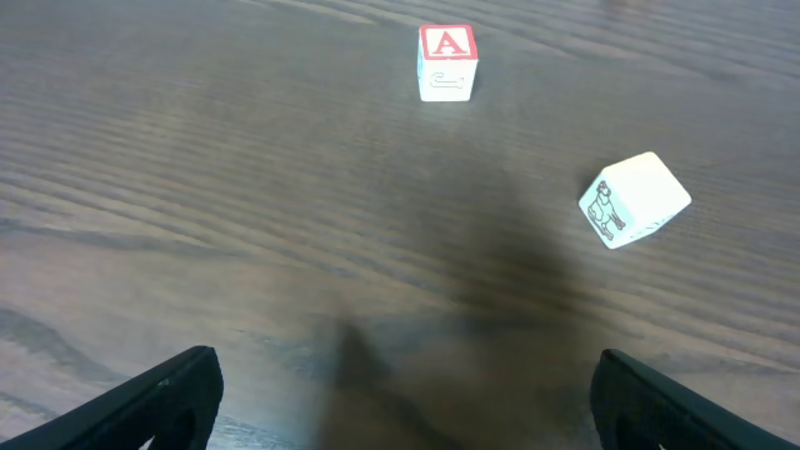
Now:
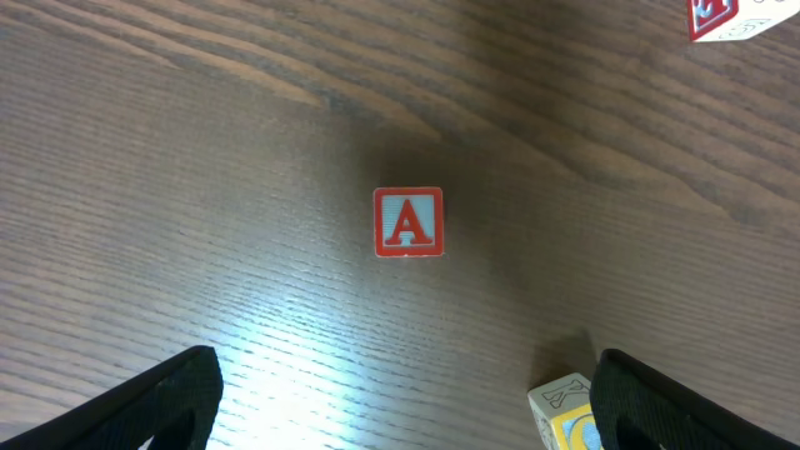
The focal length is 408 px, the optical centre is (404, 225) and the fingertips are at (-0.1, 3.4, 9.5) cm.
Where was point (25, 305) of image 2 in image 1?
[120, 140]
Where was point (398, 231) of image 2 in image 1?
[440, 47]
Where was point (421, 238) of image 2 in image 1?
[459, 51]
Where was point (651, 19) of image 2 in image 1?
out of view
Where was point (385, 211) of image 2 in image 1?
[429, 37]
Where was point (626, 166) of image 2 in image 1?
[611, 51]
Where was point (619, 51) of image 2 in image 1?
out of view
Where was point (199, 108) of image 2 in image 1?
[285, 26]
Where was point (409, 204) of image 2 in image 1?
[447, 33]
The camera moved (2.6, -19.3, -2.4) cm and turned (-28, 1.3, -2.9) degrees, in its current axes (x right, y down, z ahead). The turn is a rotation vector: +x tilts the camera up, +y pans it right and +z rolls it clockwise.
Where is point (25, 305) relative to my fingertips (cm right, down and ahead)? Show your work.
Same point in image 1: (120, 140)
Lens distortion: small
Corrected for the turn = (120, 140) rotated by (28, -1.3, 2.9) degrees = (32, -141)
Shift in y = -141 - 305 = -446 px
Pixels from centre = -141 - 225 = -366 px
Depth = (focal length * move down - pixels from centre * move ahead) / shift = (408 * (-19.3) - (-366) * (-2.4)) / (-446) = (-7874.4 - 878.4) / (-446) = -8752.8 / (-446) = 19.6 cm
Right of the camera ≈ -18.5 cm
Down from the camera ≈ 3.9 cm
Offset = (right, down, depth) - fingertips = (-18.5, 3.9, 19.6) - (-0.1, 3.4, 9.5) = (-18.4, 0.5, 10.1) cm
Would closing now pinch that exact spot? no
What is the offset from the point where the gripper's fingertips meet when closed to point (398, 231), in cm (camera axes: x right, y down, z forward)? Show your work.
Same point in image 1: (440, 47)
Lens distortion: small
Corrected for the turn = (440, 47) rotated by (28, -1.3, 2.9) degrees = (465, -284)
Shift in y = -284 - 231 = -515 px
Pixels from centre = -284 - 225 = -509 px
Depth = (focal length * move down - pixels from centre * move ahead) / shift = (408 * (-19.3) - (-509) * (-2.4)) / (-515) = (-7874.4 - 1221.6) / (-515) = -9096 / (-515) = 17.7 cm
Right of the camera = (x - centre x) * depth / focal length = (398 - 404) * 17.7 / 408 = -0.3 cm
Down from the camera = (y - centre y) * depth / focal length = (231 - 225) * 17.7 / 408 = 0.3 cm
Offset = (right, down, depth) - fingertips = (-0.3, 0.3, 17.7) - (-0.1, 3.4, 9.5) = (-0.2, -3.1, 8.2) cm
Would closing now pinch that exact spot? no
